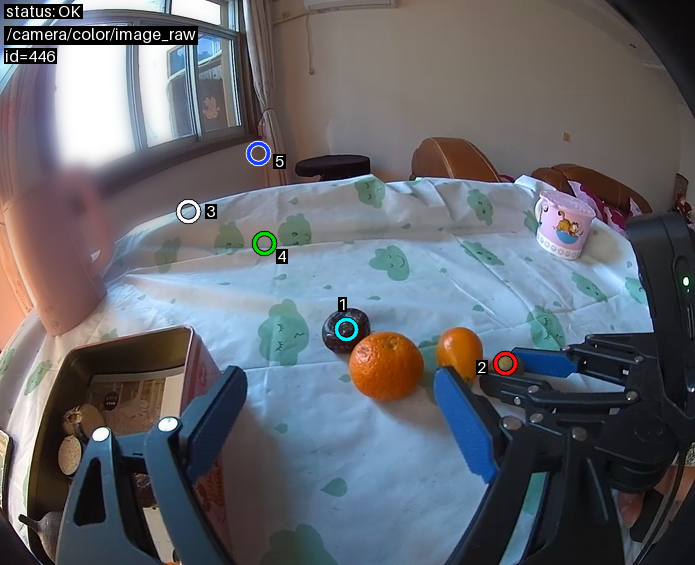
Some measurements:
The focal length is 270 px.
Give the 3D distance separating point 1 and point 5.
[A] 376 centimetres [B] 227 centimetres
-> B
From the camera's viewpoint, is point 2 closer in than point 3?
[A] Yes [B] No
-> A
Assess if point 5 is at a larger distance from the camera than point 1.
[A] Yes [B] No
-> A
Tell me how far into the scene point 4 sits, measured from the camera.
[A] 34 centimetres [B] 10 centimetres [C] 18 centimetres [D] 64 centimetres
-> A
